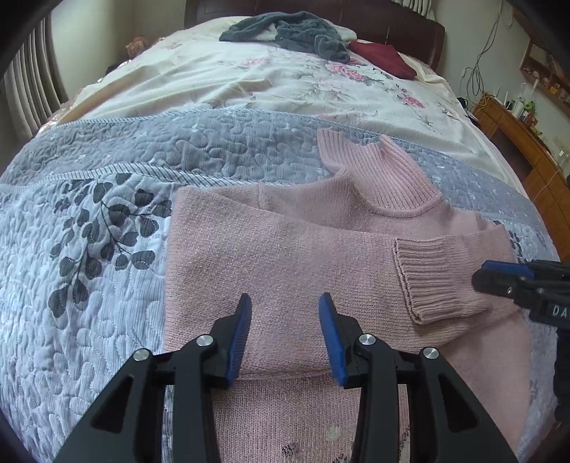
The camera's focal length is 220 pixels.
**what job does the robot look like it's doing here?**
it looks like it's folding a piece of clothing on a bed.

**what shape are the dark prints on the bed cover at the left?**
they're shaped like leaves on branching stems.

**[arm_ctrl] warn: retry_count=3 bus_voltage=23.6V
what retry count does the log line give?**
3 retries

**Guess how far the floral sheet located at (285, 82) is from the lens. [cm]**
42.0

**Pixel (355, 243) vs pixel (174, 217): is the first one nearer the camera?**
no

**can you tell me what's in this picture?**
black robot grippers with blue tips are around a partly folded pink knit garment on a quilted bed, with a floral sheet and some other fabric further back.

